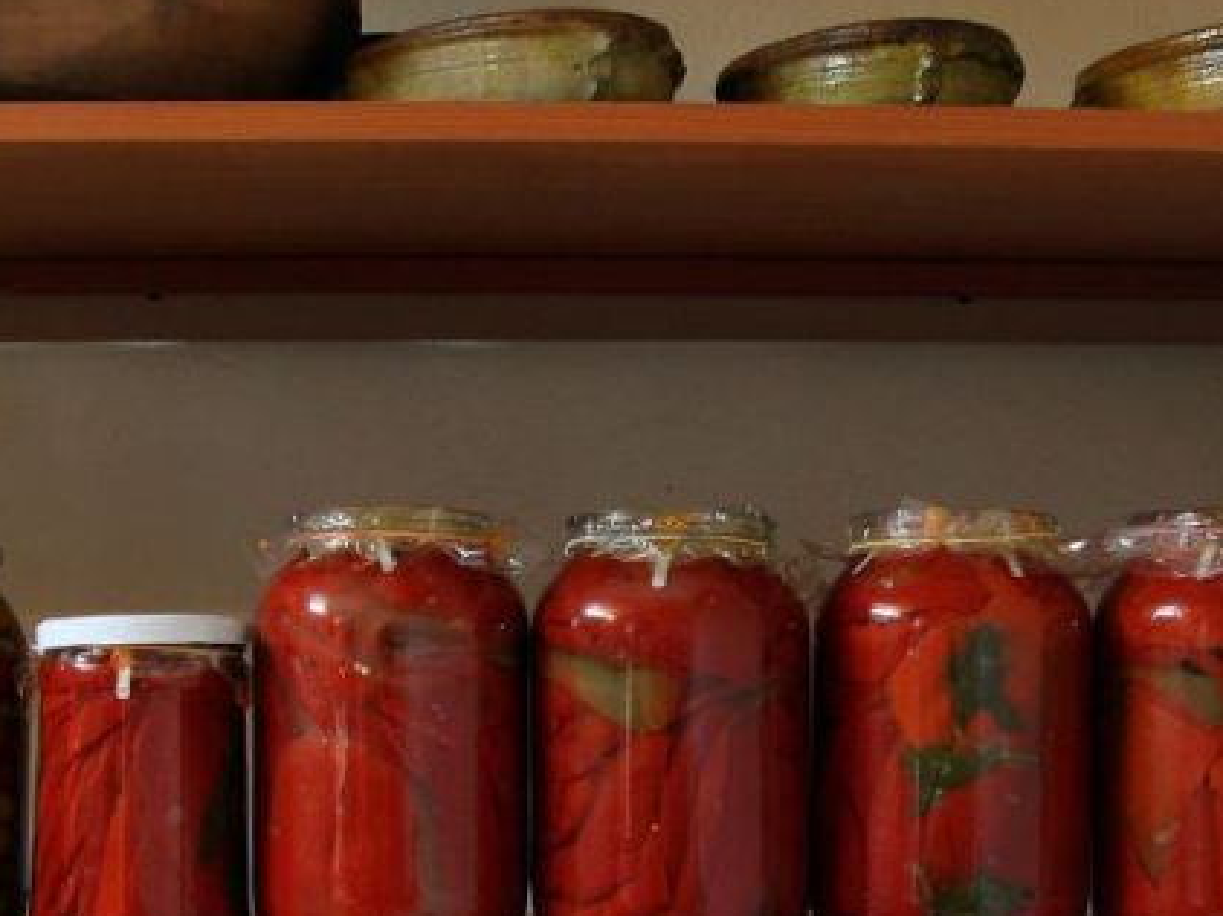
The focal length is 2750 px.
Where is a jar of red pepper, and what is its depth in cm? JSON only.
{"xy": [952, 746], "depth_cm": 124.7}
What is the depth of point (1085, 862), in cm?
127.3
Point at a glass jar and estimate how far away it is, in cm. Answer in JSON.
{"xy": [392, 740], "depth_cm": 124.8}
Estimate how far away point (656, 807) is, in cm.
124.6
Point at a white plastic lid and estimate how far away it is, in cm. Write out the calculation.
Location: (140, 633)
Endpoints: (33, 633), (247, 633)
Size in the image = 247 - 33 = 214 px
Actual size ≈ 10.0 cm
Depth = focal length * actual size / size in the image = 2750 * 10.0 / 214 = 128.5 cm
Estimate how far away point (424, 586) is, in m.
1.259
